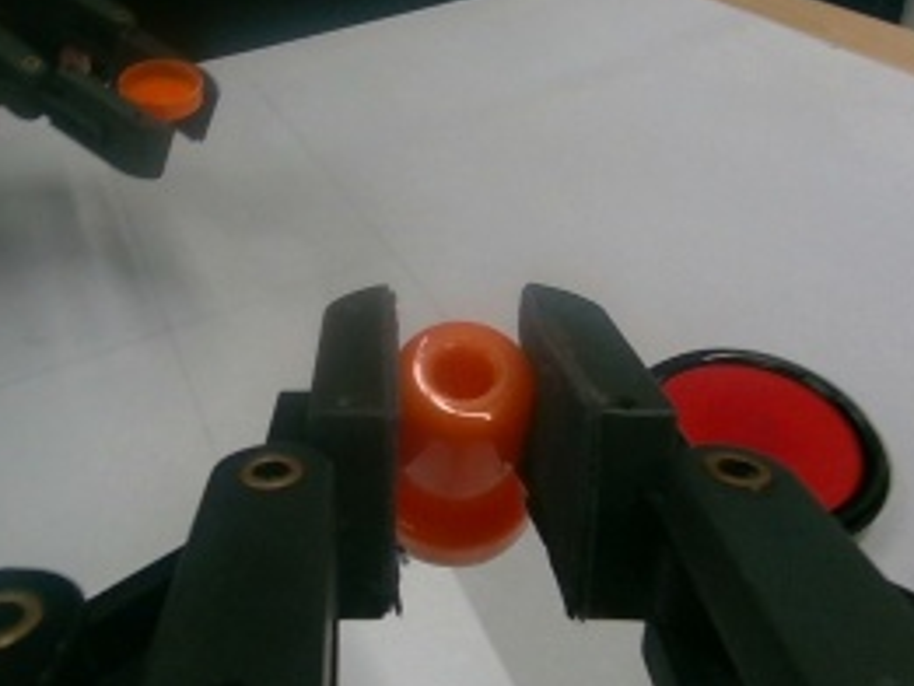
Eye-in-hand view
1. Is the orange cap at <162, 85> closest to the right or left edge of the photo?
left
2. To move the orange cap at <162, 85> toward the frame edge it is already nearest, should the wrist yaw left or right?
right
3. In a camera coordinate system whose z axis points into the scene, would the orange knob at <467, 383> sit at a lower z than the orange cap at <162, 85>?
yes
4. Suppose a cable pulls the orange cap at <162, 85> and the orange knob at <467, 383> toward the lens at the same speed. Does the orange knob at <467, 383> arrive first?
yes
